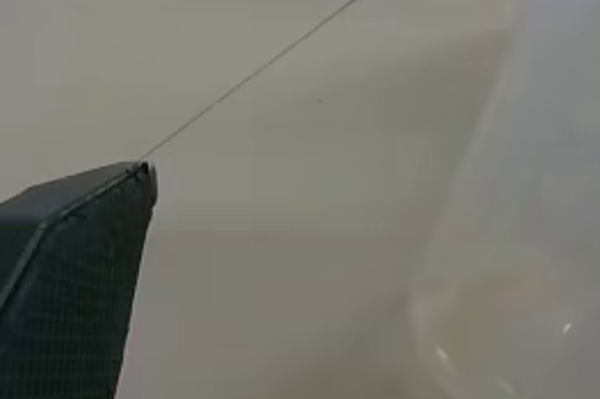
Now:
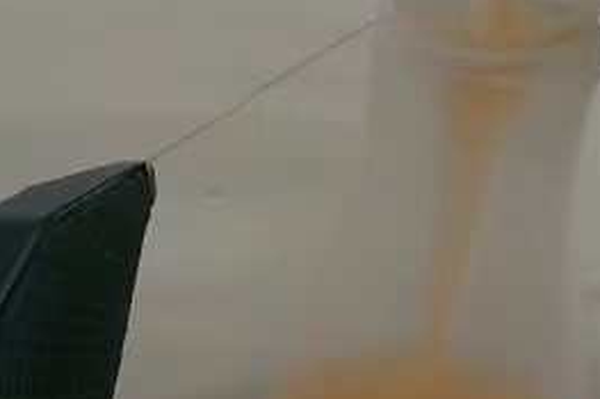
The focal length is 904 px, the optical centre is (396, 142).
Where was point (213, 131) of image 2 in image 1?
[277, 57]
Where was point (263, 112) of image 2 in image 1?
[324, 37]
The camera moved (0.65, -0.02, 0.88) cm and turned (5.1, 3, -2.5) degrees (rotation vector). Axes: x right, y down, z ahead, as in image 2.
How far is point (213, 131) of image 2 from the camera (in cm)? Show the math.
In image 1: (277, 57)
Lens distortion: small
Without the rotation = (277, 57) rotated by (-5.1, -3, 2.5) degrees = (231, 131)
Disparity in x = 231 - 213 = 18 px
Pixels from centre = 231 - 396 = -165 px
Depth = (focal length * move right - pixels from centre * move ahead) / disparity = (904 * 0.65 - (-165) * 0.88) / 18 = (587.6 - (-145.2)) / 18 = 732.8 / 18 = 40.7 cm
